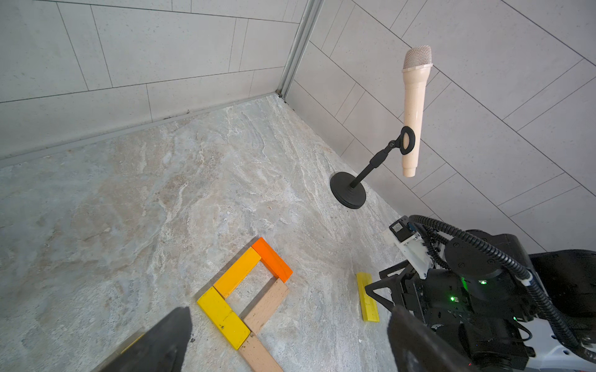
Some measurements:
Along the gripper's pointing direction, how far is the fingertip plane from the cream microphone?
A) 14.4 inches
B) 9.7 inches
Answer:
A
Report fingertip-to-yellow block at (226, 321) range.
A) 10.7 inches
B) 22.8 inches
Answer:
A
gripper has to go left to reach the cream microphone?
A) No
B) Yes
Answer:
A
